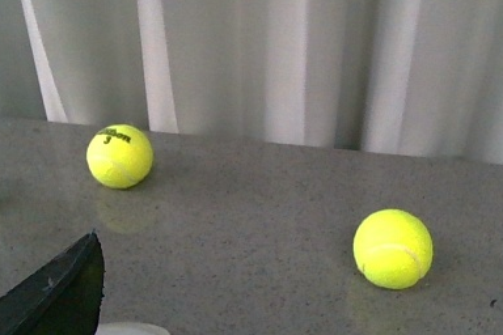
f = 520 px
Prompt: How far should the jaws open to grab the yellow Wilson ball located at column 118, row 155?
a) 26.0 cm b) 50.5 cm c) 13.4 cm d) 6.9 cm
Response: d) 6.9 cm

